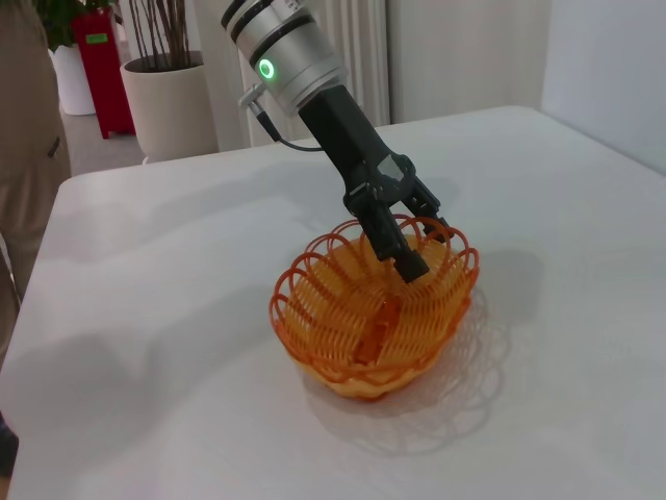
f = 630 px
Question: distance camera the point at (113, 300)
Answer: 51.8 centimeters

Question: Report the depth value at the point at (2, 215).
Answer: 103.7 centimeters

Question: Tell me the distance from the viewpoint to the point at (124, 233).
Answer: 62.4 centimeters

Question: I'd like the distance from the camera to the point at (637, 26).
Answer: 64.6 centimeters

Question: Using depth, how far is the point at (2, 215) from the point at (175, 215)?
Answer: 53.7 centimeters

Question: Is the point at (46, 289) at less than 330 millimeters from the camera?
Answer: No

